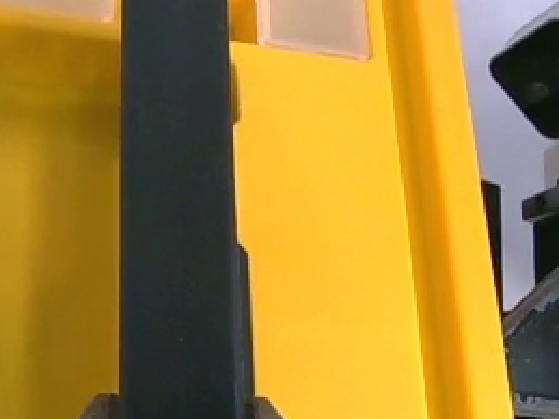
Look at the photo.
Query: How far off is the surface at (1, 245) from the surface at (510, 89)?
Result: 0.230 metres
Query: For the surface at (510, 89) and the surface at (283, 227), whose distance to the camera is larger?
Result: the surface at (510, 89)
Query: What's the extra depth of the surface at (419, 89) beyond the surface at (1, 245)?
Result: 0.033 metres
